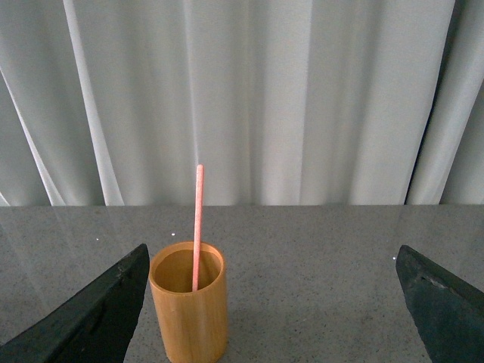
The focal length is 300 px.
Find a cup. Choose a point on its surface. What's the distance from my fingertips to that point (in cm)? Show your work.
Where the fingertips would meet: pixel (266, 252), depth ≈ 10.0 cm
Cup: pixel (192, 318), depth ≈ 30.1 cm
Forward = object depth − fingertip depth = 30.1 − 10.0 = 20.1 cm
Right of the fingertips ≈ -5.8 cm
Down from the fingertips ≈ 11.1 cm
Total distance = √(forward² + right² + down²) = √(20.1² + (-5.8)² + 11.1²) = 23.7 cm
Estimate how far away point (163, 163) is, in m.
0.64
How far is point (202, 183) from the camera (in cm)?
34.6
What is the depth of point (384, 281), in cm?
46.1
